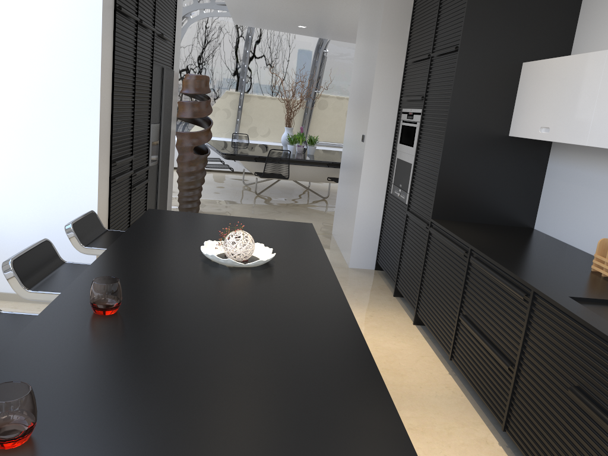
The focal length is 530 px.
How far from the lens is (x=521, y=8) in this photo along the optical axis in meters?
3.64

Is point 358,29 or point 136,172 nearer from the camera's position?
point 136,172

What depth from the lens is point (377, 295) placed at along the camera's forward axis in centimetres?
472

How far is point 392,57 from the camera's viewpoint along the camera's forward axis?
16.5 ft

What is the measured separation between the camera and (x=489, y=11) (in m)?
3.63

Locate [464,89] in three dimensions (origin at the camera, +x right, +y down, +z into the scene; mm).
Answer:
(1140, -980, 3736)

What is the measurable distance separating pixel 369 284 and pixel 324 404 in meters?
3.76

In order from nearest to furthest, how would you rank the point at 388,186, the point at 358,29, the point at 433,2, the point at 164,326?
the point at 164,326, the point at 433,2, the point at 388,186, the point at 358,29

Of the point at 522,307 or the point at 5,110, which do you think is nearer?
the point at 522,307

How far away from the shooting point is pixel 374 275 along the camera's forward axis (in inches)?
208

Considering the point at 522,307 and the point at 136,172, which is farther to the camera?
the point at 136,172

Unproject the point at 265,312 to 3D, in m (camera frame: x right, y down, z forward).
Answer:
(-0.13, 0.29, 1.81)

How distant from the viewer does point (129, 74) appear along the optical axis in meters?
4.10

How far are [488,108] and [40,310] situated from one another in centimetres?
346

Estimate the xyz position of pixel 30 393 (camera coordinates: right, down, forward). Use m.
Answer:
(-0.53, 0.32, 1.02)

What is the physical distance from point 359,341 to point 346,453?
57cm

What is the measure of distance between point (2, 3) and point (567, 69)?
3515 millimetres

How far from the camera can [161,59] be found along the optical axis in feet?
17.0

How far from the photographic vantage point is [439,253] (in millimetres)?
3730

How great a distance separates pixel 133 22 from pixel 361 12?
10.1ft

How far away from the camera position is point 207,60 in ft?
35.8

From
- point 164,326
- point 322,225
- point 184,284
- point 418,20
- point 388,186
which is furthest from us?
point 322,225

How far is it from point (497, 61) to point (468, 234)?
1260mm
